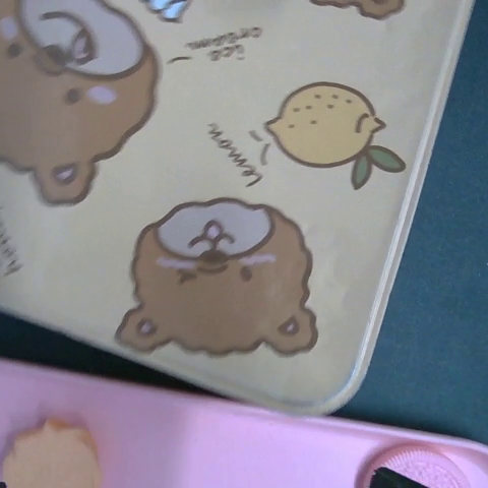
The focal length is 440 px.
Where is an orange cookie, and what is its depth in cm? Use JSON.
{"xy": [51, 460], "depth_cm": 19.2}
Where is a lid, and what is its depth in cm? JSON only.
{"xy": [147, 168], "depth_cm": 14.7}
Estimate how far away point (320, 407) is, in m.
0.127
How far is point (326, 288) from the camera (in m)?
0.135
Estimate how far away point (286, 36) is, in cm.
14.6
